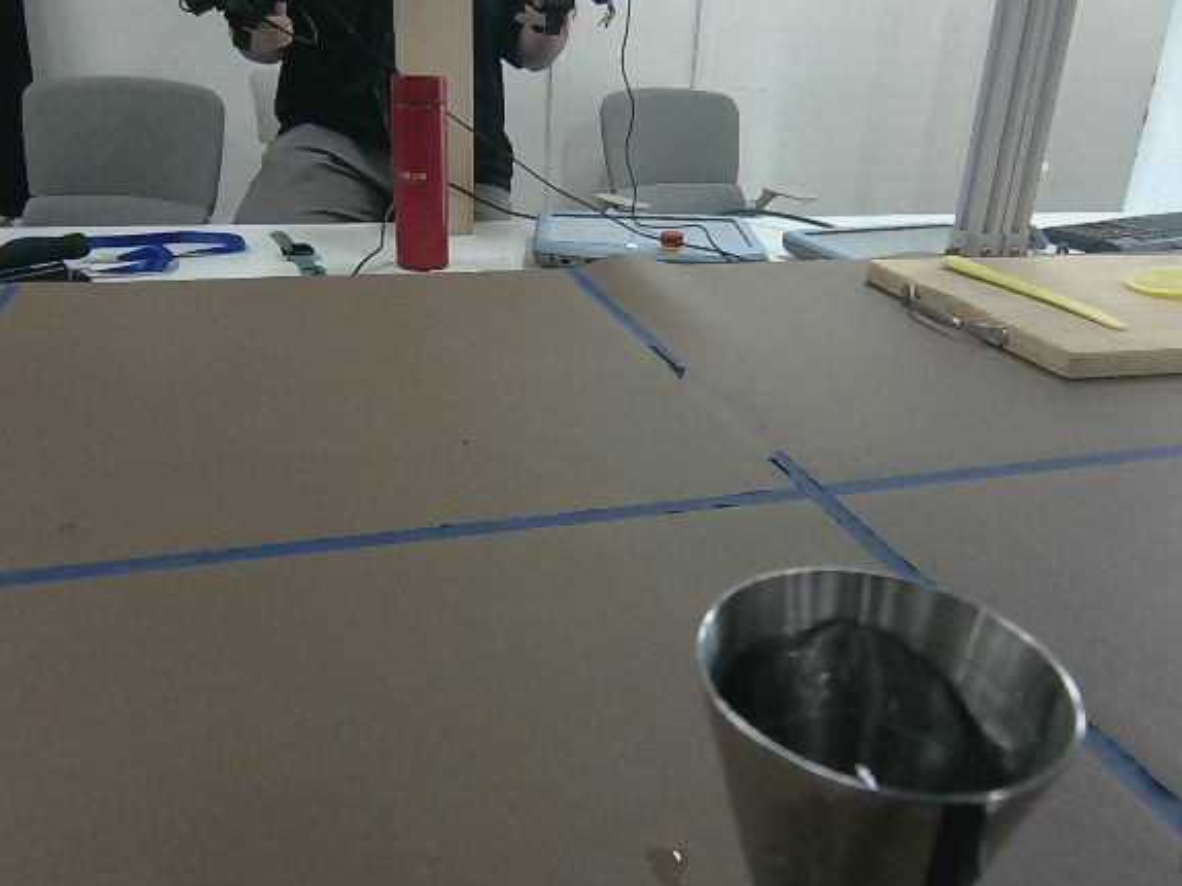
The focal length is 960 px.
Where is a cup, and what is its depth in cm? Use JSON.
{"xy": [890, 724], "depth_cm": 14.4}
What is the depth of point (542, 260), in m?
1.194
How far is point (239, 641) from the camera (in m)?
0.313
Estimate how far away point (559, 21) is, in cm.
145.5
